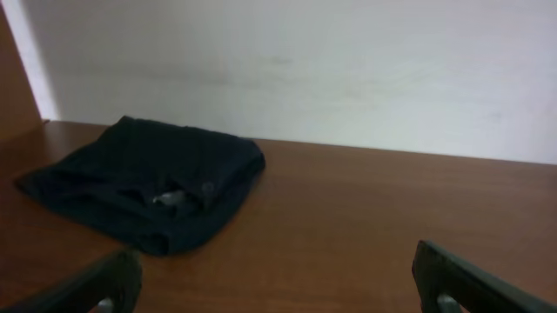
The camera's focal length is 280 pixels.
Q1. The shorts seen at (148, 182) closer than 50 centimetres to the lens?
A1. Yes

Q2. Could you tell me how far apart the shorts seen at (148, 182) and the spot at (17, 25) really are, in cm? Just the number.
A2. 45.6

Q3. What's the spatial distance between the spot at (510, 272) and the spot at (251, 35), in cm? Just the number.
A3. 53.7

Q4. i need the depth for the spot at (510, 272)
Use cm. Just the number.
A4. 33.8

